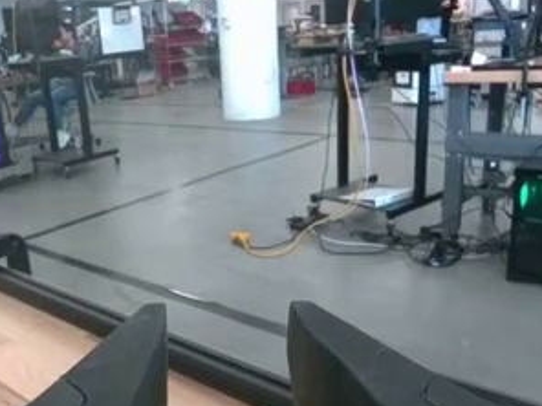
viewer distance to the point at x=447, y=63 ... 3.22 meters
the point at x=356, y=383 range from camera ... 0.08 meters
distance the point at x=433, y=13 to the point at x=447, y=63 ... 0.27 meters
the point at x=226, y=178 camera depth ... 4.41 meters
viewer distance to the point at x=476, y=293 ... 2.57 meters
depth diff the point at x=387, y=123 - the point at x=433, y=13 ... 1.64 meters
the point at x=268, y=266 → the point at x=387, y=123 length ... 2.25 meters
straight-line distance the point at x=226, y=178 to the point at x=476, y=293 ... 2.25 meters
